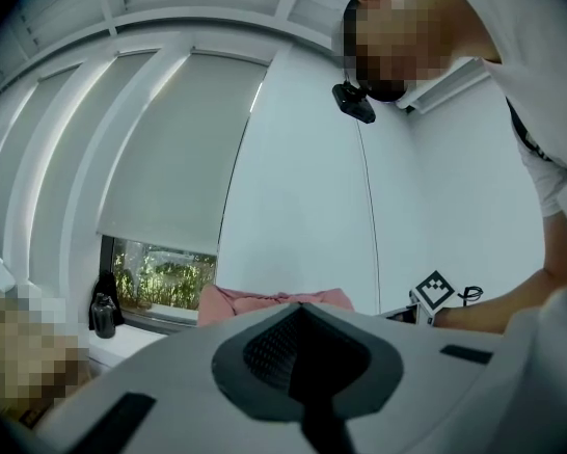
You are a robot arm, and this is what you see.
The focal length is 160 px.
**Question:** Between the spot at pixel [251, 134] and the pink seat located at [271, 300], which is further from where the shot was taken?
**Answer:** The spot at pixel [251, 134].

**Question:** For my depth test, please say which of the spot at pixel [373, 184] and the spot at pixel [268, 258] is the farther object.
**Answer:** The spot at pixel [373, 184].

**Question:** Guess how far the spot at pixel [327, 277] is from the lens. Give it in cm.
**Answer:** 73.2 cm.

